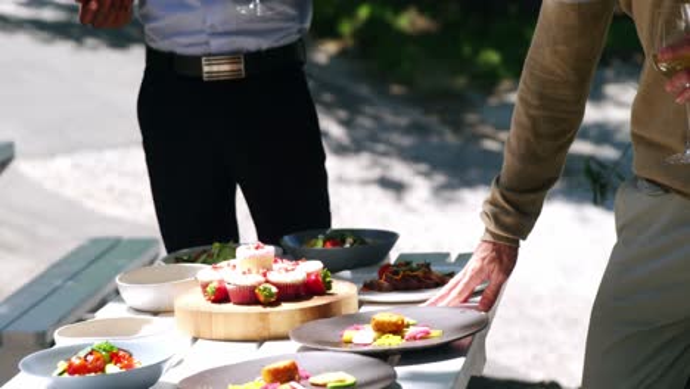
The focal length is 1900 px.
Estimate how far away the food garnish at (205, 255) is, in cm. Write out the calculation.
Edges: (175, 261), (237, 244)
True size ≈ 17.0 cm
Apparent size = √((237 - 175)² + (261 - 244)²) = 64 px
Distance = focal length × true size / apparent size = 1900 × 17.0 / 64 = 504.7 cm
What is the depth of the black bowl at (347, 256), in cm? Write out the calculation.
Edges: (281, 242), (396, 242)
True size ≈ 31.2 cm
Apparent size = 396 - 281 = 115 px
Distance = focal length × true size / apparent size = 1900 × 31.2 / 115 = 515.5 cm
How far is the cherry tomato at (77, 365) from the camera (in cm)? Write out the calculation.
Edges: (66, 369), (88, 369)
True size ≈ 4.2 cm
Apparent size = 88 - 66 = 22 px
Distance = focal length × true size / apparent size = 1900 × 4.2 / 22 = 362.7 cm
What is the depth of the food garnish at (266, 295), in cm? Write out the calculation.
Edges: (254, 292), (279, 292)
True size ≈ 5.4 cm
Apparent size = 279 - 254 = 25 px
Distance = focal length × true size / apparent size = 1900 × 5.4 / 25 = 410.4 cm
